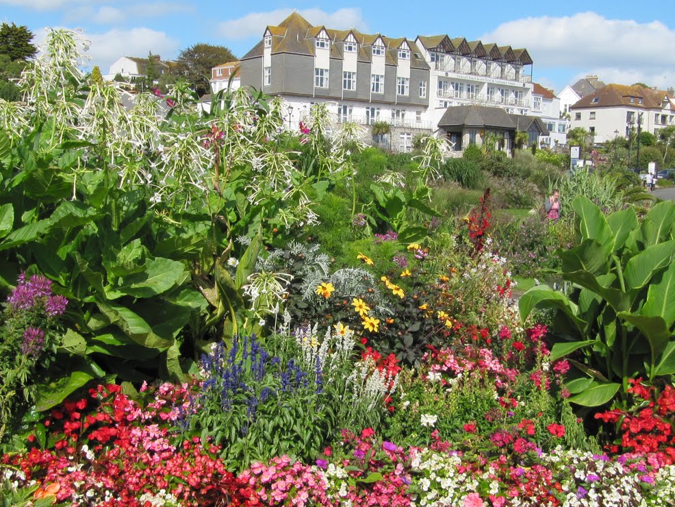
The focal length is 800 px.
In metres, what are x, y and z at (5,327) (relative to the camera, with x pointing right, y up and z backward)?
(-1.51, -0.34, -3.61)

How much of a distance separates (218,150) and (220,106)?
88cm

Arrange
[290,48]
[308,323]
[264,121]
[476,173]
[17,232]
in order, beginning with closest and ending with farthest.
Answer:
[17,232]
[308,323]
[264,121]
[476,173]
[290,48]

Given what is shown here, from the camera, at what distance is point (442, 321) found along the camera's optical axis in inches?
232

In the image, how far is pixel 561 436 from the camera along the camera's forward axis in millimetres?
4574

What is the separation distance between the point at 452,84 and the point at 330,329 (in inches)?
2950

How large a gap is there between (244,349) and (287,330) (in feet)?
2.61

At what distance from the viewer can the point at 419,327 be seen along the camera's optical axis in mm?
5578

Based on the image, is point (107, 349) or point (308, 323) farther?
point (308, 323)

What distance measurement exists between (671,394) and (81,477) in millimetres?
3364

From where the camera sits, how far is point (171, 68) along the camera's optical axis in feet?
239

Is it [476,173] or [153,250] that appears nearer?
[153,250]

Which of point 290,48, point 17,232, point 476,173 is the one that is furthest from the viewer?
point 290,48

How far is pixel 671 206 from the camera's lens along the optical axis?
18.3 feet

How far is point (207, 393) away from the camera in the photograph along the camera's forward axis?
4.15 m

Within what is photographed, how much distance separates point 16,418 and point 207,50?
3032 inches

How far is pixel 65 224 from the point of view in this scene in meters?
3.81

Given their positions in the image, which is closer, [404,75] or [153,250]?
[153,250]

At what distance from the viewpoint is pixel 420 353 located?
5.54 m

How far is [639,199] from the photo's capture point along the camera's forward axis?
21123 mm

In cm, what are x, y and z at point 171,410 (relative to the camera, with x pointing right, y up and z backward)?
(-90, -85, -426)

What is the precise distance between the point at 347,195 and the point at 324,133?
73 cm

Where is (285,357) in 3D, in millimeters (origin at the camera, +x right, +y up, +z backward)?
(-301, -600, -4552)
